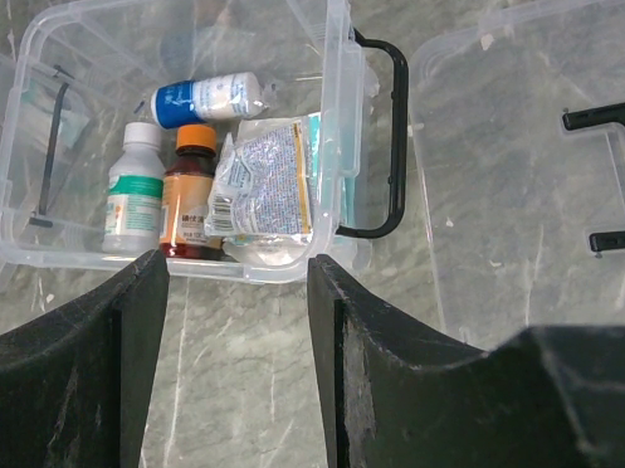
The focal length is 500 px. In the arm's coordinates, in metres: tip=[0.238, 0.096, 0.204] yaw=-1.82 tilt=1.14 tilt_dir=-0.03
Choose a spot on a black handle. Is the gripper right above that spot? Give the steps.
Black handle: pixel (401, 68)
Spot straight below the gripper: (378, 287)
Error right in the image ≈ 0.033 m
Error up in the image ≈ 0.115 m
Image right, in the arm's axes = (cos(yaw), sin(yaw)) = (cos(-1.82), sin(-1.82)) = (-0.247, -0.969)
Image up, in the arm's axes = (-sin(yaw), cos(yaw)) = (0.969, -0.247)
Move = error right × image right + error up × image up = 0.033 × (-0.247, -0.969) + 0.115 × (0.969, -0.247) = (0.103, -0.060) m
Goal = tip + move = (0.238, 0.096) + (0.103, -0.060) = (0.341, 0.036) m
Length of the move = √(0.103² + (-0.060)²) = 0.119 m
Lined up (within 0.02 m)? 0.119 ≥ 0.02, so no
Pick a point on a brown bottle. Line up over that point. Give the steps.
Brown bottle: pixel (189, 179)
Spot straight below the gripper: (378, 287)
Error right in the image ≈ -0.117 m
Error up in the image ≈ 0.074 m
Image right, in the arm's axes = (cos(yaw), sin(yaw)) = (cos(-1.82), sin(-1.82)) = (-0.247, -0.969)
Image up, in the arm's axes = (-sin(yaw), cos(yaw)) = (0.969, -0.247)
Move = error right × image right + error up × image up = -0.117 × (-0.247, -0.969) + 0.074 × (0.969, -0.247) = (0.101, 0.095) m
Goal = tip + move = (0.238, 0.096) + (0.101, 0.095) = (0.339, 0.191) m
Length of the move = √(0.101² + 0.095²) = 0.139 m
Lined up before moving (within 0.02 m)? 0.139 ≥ 0.02, so no
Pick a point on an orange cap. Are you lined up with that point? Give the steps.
Orange cap: pixel (194, 135)
Spot straight below the gripper: (378, 287)
Error right in the image ≈ -0.119 m
Error up in the image ≈ 0.109 m
Image right, in the arm's axes = (cos(yaw), sin(yaw)) = (cos(-1.82), sin(-1.82)) = (-0.247, -0.969)
Image up, in the arm's axes = (-sin(yaw), cos(yaw)) = (0.969, -0.247)
Move = error right × image right + error up × image up = -0.119 × (-0.247, -0.969) + 0.109 × (0.969, -0.247) = (0.135, 0.088) m
Goal = tip + move = (0.238, 0.096) + (0.135, 0.088) = (0.373, 0.184) m
Length of the move = √(0.135² + 0.088²) = 0.161 m
Lined up (within 0.02 m)? 0.161 ≥ 0.02, so no
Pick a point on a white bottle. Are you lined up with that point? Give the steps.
White bottle: pixel (136, 175)
Spot straight below the gripper: (378, 287)
Error right in the image ≈ -0.162 m
Error up in the image ≈ 0.082 m
Image right, in the arm's axes = (cos(yaw), sin(yaw)) = (cos(-1.82), sin(-1.82)) = (-0.247, -0.969)
Image up, in the arm's axes = (-sin(yaw), cos(yaw)) = (0.969, -0.247)
Move = error right × image right + error up × image up = -0.162 × (-0.247, -0.969) + 0.082 × (0.969, -0.247) = (0.119, 0.137) m
Goal = tip + move = (0.238, 0.096) + (0.119, 0.137) = (0.357, 0.233) m
Length of the move = √(0.119² + 0.137²) = 0.181 m
Lined up (within 0.02 m)? 0.181 ≥ 0.02, so no
